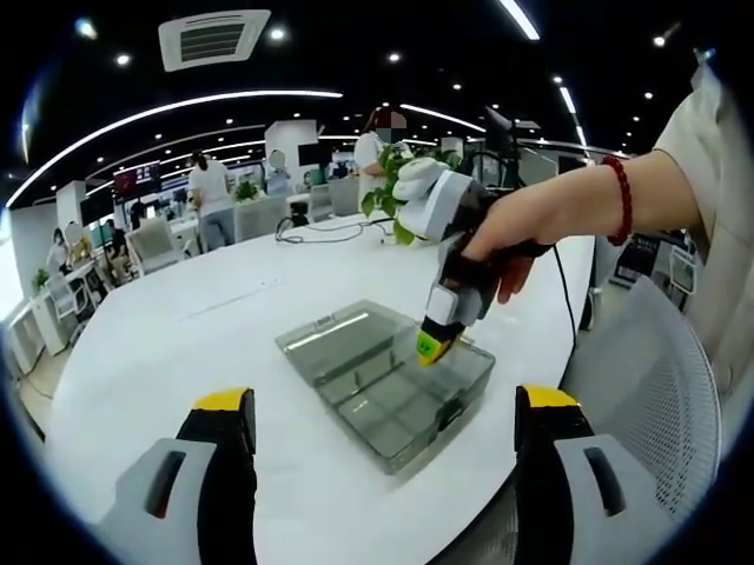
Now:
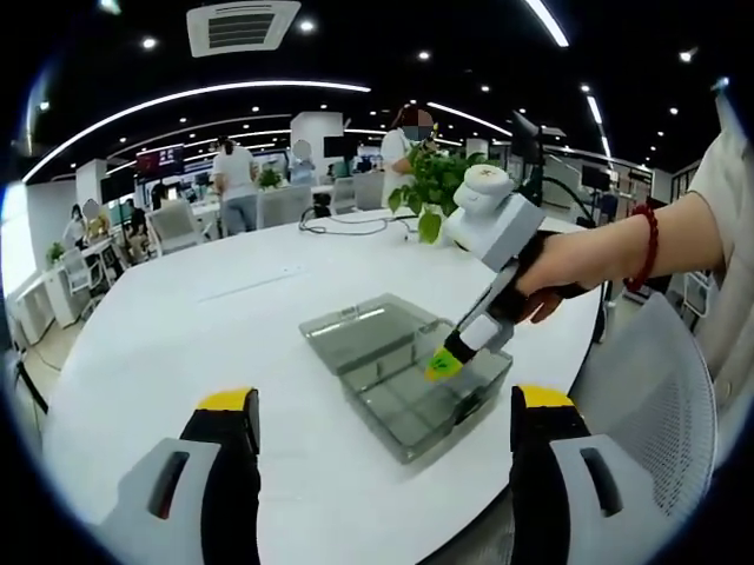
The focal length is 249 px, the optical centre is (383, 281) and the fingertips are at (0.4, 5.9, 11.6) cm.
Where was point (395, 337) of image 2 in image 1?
[372, 344]
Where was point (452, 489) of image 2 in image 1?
[439, 499]
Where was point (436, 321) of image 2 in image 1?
[413, 324]
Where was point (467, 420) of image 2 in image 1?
[451, 426]
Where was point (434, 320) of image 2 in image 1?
[411, 323]
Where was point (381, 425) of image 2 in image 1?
[360, 437]
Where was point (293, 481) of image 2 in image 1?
[282, 498]
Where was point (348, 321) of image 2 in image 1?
[325, 331]
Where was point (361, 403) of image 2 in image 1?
[339, 415]
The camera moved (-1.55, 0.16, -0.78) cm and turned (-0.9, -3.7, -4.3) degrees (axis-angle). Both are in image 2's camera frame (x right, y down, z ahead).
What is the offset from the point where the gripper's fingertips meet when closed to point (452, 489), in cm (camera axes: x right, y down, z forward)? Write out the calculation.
Match in image 1: (439, 499)
Lens distortion: too large to triangulate
Depth by eye ≈ 15.2 cm
Right of the camera ≈ 6.0 cm
Down from the camera ≈ 18.0 cm
Offset = (right, down, depth) - fingertips = (6.0, 18.0, 15.2) - (0.4, 5.9, 11.6) = (5.6, 12.1, 3.6) cm
Is that point where the fingertips would close? no
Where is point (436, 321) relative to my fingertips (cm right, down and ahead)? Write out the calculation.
Match in image 1: (413, 324)
Lens distortion: too large to triangulate
Depth by eye ≈ 31.4 cm
Right of the camera ≈ 6.9 cm
Down from the camera ≈ 5.3 cm
Offset = (right, down, depth) - fingertips = (6.9, 5.3, 31.4) - (0.4, 5.9, 11.6) = (6.5, -0.6, 19.8) cm
Is that point where the fingertips would close? no
